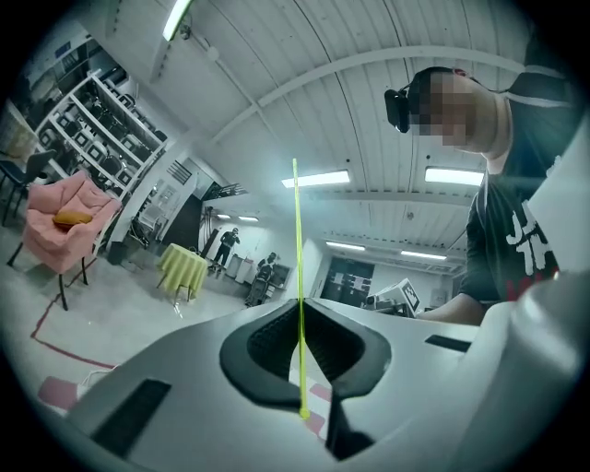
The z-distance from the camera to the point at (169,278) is 127.5 cm.
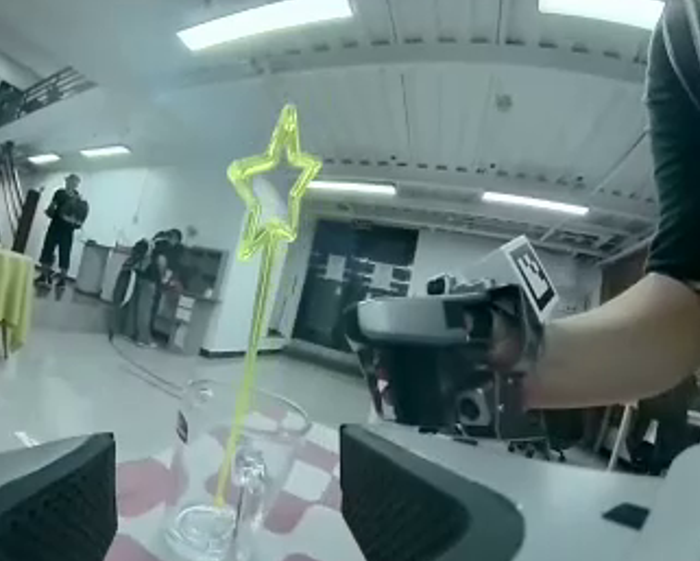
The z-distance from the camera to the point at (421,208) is 479.9 cm.
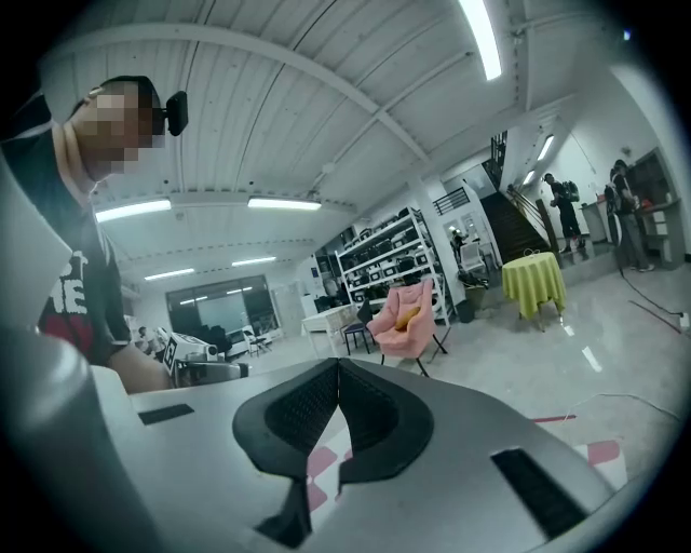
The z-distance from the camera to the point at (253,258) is 409.4 cm.
